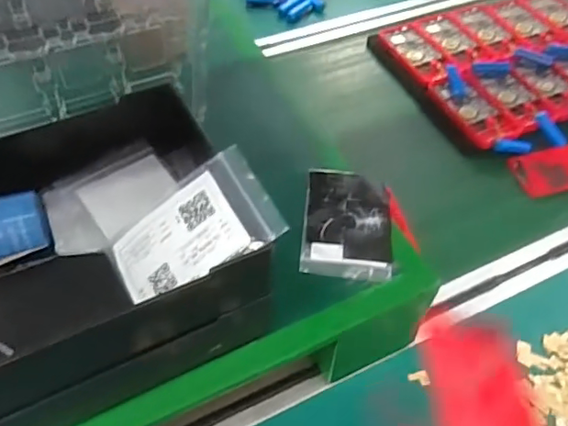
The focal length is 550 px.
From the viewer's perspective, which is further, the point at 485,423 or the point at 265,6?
the point at 265,6

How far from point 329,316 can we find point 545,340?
23.8 centimetres

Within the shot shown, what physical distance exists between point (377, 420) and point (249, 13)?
0.61 m

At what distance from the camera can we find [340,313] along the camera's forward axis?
1.342ft

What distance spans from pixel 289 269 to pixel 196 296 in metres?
0.09

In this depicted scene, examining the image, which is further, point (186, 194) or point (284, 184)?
point (284, 184)

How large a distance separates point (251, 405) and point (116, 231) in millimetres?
202

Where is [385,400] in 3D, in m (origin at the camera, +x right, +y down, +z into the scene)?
(0.086, 0.158, 0.462)

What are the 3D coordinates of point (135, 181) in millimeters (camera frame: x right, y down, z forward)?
(-102, -22, 383)

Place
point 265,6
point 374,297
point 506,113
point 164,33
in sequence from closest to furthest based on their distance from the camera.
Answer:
point 164,33 < point 374,297 < point 506,113 < point 265,6

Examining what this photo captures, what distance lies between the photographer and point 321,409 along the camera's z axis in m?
0.46

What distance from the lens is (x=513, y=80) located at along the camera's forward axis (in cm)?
72.2

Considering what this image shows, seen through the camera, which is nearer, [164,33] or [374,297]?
[164,33]

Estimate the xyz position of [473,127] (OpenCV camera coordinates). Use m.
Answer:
(0.229, -0.103, 0.660)

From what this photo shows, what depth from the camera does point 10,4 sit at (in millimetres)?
290

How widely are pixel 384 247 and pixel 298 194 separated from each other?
0.281ft

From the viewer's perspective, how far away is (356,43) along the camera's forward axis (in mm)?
780

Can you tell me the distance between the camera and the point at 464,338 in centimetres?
36.5

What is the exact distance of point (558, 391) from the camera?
1.577ft

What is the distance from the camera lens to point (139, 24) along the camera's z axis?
34.0 centimetres

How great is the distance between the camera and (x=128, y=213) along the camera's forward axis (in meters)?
0.37

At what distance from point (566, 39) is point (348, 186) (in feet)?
1.67

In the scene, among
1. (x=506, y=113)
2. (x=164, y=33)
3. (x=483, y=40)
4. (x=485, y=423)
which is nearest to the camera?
(x=485, y=423)
